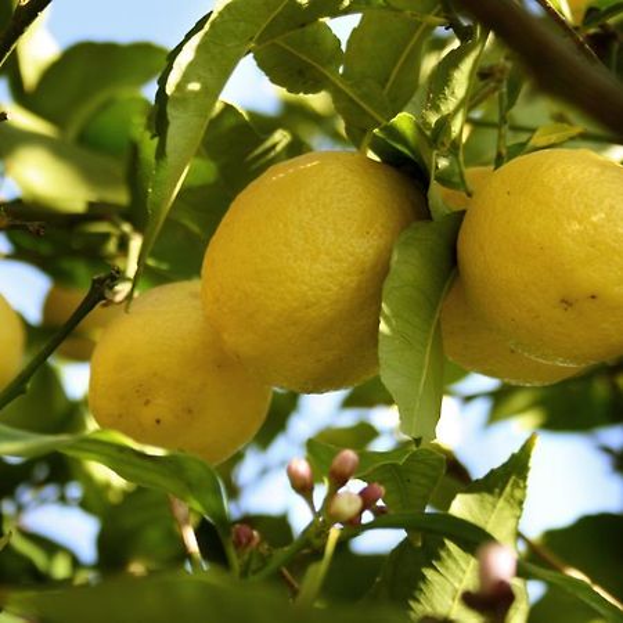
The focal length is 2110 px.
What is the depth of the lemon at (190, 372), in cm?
66.7
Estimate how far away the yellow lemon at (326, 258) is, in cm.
60.8
